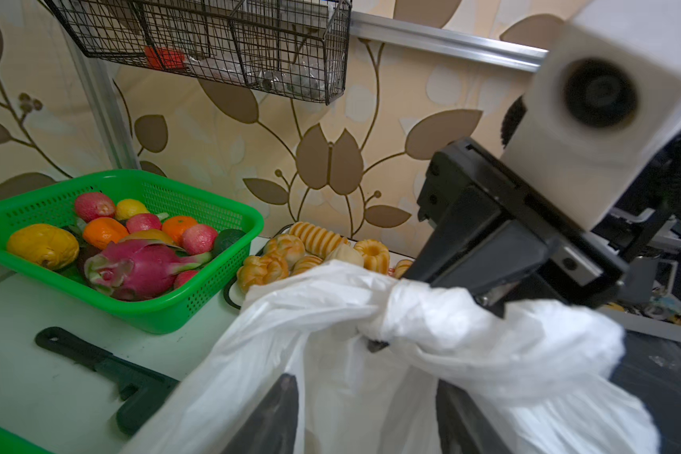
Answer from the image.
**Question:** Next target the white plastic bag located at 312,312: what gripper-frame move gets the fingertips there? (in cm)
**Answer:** It's 1.8 cm to the left, 2.8 cm up and 0.7 cm forward.

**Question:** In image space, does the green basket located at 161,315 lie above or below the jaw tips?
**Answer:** In the image, the green basket located at 161,315 is above the jaw tips.

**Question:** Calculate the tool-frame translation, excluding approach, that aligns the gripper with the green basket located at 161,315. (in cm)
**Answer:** The alignment correction needed for the green basket located at 161,315 in the gripper's frame is 28.1 cm to the left and 16.4 cm down.

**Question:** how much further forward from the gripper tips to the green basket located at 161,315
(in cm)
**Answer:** 22.3 cm or so.

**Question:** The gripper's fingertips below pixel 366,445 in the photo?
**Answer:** No.

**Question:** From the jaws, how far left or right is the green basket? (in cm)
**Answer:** Maybe 28.1 cm to the left.

